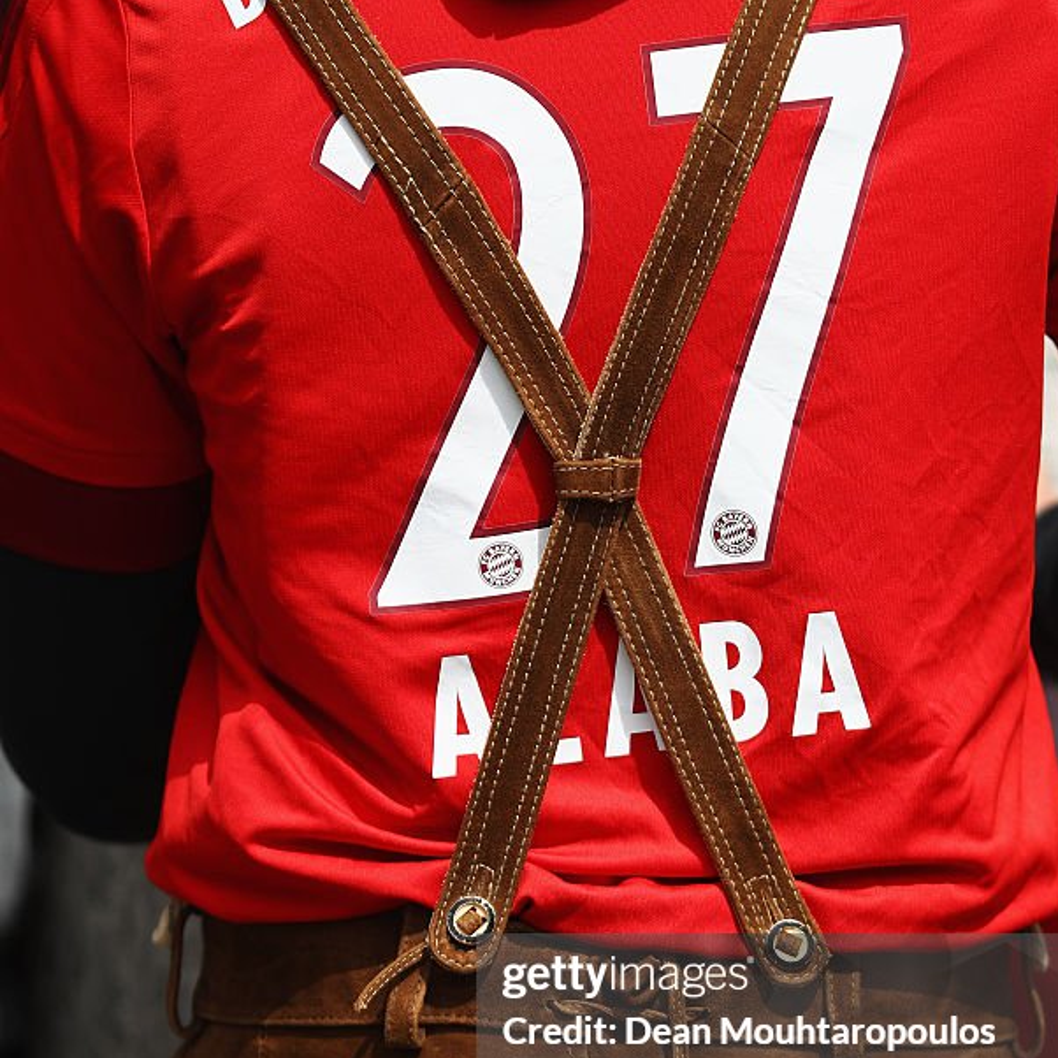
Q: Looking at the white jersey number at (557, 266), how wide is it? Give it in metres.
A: about 0.23 m
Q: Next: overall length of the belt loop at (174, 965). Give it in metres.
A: about 0.07 m
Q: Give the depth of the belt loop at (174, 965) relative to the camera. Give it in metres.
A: about 1.47 m
